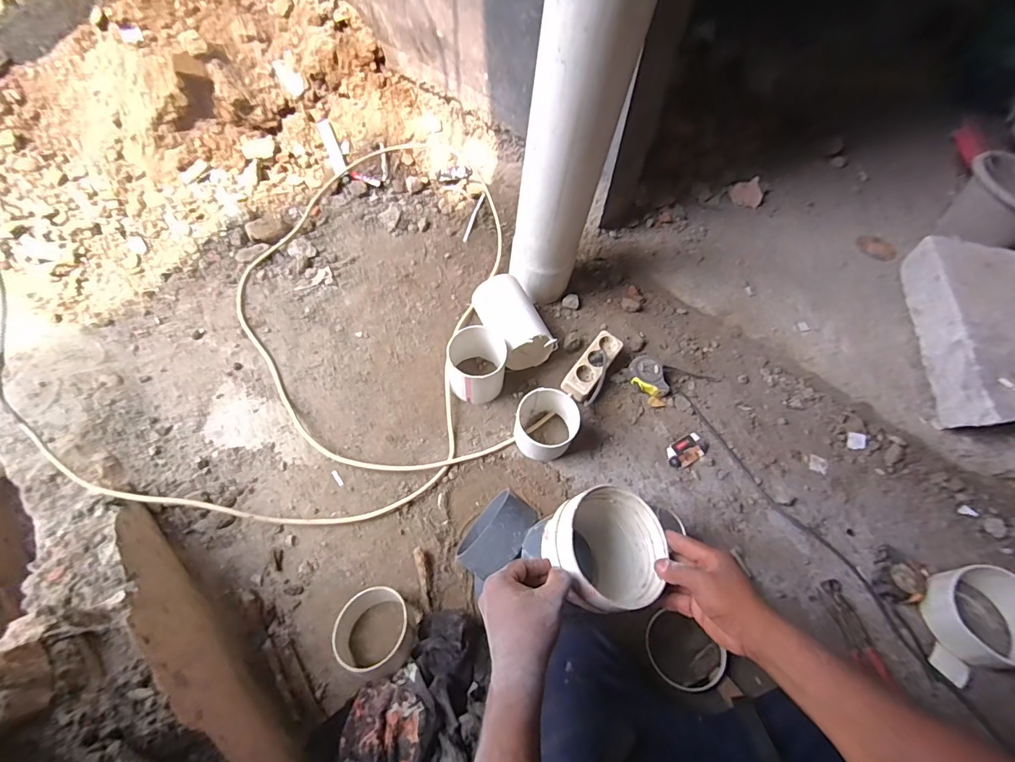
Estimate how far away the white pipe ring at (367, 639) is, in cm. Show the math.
Edge pixels: (373, 586), (372, 680)
Real size ~ 14.3 cm
Size in the image = sqrt((373 - 372)**2 + (680 - 586)**2) = 94 px
Focal length ~ 470 px
Distance = focal length * real size / size in the image = 470 * 14.3 / 94 = 71.5 cm
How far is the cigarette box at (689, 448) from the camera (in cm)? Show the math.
Edge pixels: (668, 462), (704, 440)
Real size ~ 8.4 cm
Size in the image = sqrt((704 - 668)**2 + (462 - 440)**2) = 42 px
Distance = focal length * real size / size in the image = 470 * 8.4 / 42 = 94.0 cm
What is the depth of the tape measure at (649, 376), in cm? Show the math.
Edge pixels: (628, 367), (670, 389)
Real size ~ 10.1 cm
Size in the image = sqrt((670 - 628)**2 + (389 - 367)**2) = 47 px
Distance = focal length * real size / size in the image = 470 * 10.1 / 47 = 101.0 cm
